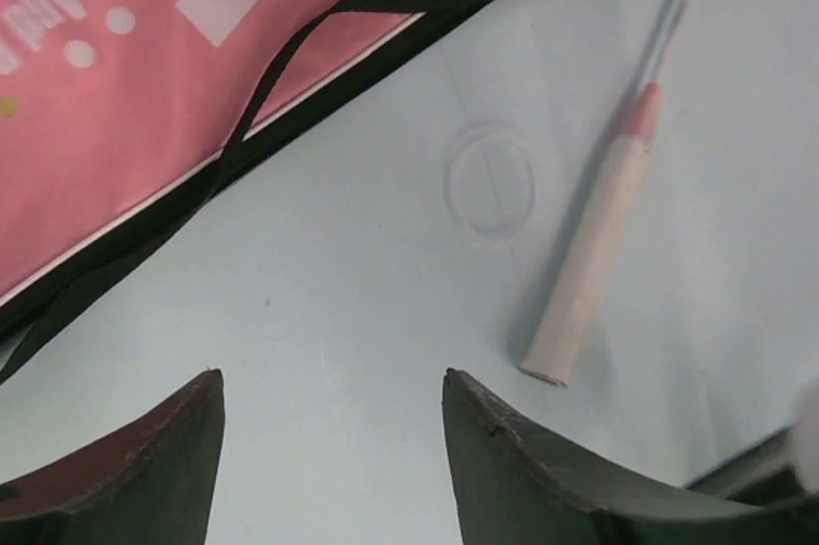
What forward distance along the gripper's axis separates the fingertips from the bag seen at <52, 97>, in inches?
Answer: ~6.0 in
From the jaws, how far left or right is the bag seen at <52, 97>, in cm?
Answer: 12.2 cm to the left
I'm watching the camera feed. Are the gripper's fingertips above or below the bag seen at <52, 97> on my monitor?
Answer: below
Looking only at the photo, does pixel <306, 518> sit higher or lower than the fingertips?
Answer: lower
